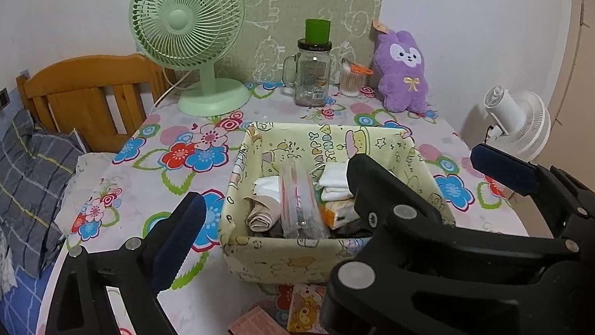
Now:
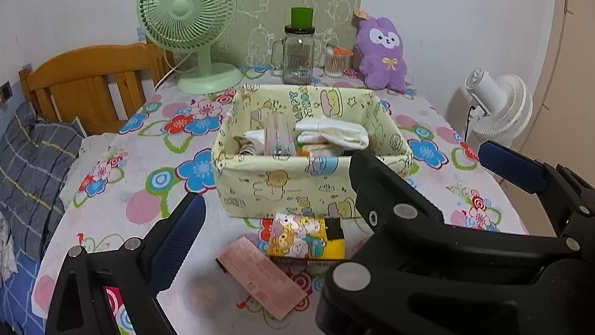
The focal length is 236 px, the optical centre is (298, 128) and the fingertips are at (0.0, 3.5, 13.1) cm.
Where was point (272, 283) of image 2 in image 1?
out of view
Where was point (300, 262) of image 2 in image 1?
out of view
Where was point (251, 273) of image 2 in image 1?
out of view
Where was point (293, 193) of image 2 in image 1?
[318, 270]
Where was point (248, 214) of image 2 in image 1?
[263, 281]
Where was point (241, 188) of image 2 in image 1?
[257, 268]
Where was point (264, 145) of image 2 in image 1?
[281, 205]
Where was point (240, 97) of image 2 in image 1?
[250, 139]
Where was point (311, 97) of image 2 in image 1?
[335, 138]
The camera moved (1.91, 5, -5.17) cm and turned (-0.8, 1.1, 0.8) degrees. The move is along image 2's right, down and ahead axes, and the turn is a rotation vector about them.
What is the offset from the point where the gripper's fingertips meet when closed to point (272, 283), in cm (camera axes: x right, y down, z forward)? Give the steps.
Same point in image 1: out of view, so can't triangulate
Depth by eye ≈ 18.1 cm
Right of the camera ≈ -2.4 cm
Down from the camera ≈ 14.1 cm
From the fingertips = (right, down, depth) - fingertips = (-2.4, 14.1, 18.1) - (0.0, 3.5, 13.1) = (-2.4, 10.6, 5.0) cm
If I closed now, would that point be between the fingertips? no
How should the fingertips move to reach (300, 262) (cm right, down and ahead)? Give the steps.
Same point in image 1: out of view, so can't triangulate
Depth by eye ≈ 19.9 cm
Right of the camera ≈ 0.2 cm
Down from the camera ≈ 12.8 cm
From the fingertips = (right, down, depth) - fingertips = (0.2, 12.8, 19.9) - (0.0, 3.5, 13.1) = (0.2, 9.3, 6.8) cm
If I closed now, would that point be between the fingertips? no
